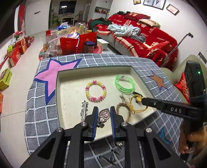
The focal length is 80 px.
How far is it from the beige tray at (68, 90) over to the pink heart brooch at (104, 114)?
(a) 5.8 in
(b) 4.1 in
(a) 5.8 in
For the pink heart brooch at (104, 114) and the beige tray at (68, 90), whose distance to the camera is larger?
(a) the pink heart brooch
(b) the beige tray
(b) the beige tray
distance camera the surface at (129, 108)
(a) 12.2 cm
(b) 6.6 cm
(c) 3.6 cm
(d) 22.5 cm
(d) 22.5 cm
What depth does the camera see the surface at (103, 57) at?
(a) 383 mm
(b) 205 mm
(a) 383 mm
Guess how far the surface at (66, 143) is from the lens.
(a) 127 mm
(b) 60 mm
(b) 60 mm
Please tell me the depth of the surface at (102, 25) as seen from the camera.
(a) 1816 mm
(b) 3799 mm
(a) 1816 mm
